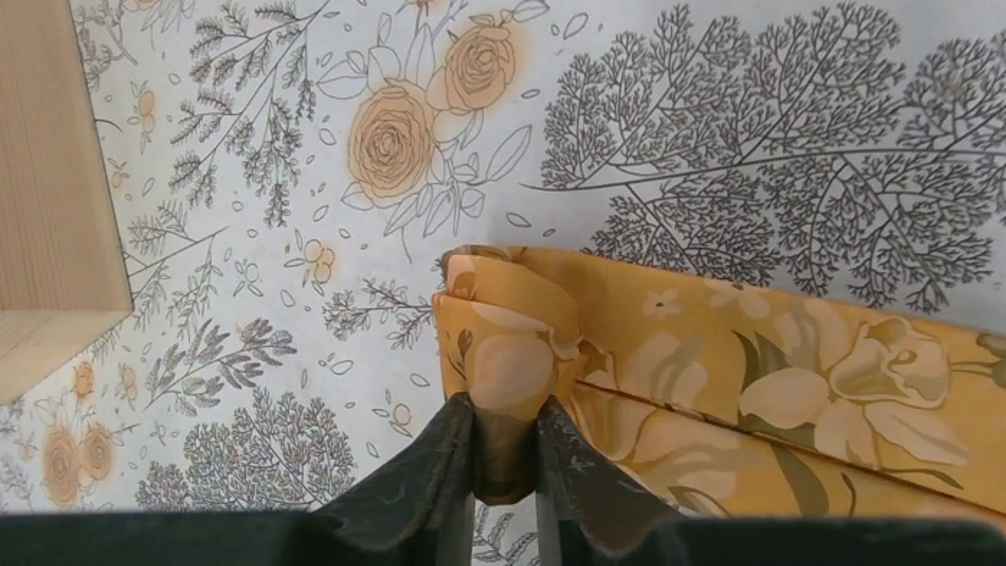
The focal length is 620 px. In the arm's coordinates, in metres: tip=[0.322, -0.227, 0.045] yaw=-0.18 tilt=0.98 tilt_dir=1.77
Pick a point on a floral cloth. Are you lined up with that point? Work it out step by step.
Floral cloth: at (777, 402)
Where the gripper would land if it went straight down: (564, 395)
Error right in the image ≈ 0.058 m
Error up in the image ≈ 0.002 m
Image right, in the arm's axes = (cos(yaw), sin(yaw)) = (cos(-0.18), sin(-0.18)) = (0.984, -0.179)
Image up, in the arm's axes = (-sin(yaw), cos(yaw)) = (0.179, 0.984)
Move = error right * image right + error up * image up = 0.058 * (0.984, -0.179) + 0.002 * (0.179, 0.984) = (0.057, -0.008) m
Target = tip + move = (0.322, -0.227) + (0.057, -0.008) = (0.379, -0.235) m
Distance to move = sqrt(0.057^2 + (-0.008)^2) = 0.058 m
Lined up (within 0.02 m)? 0.058 >= 0.02, so no
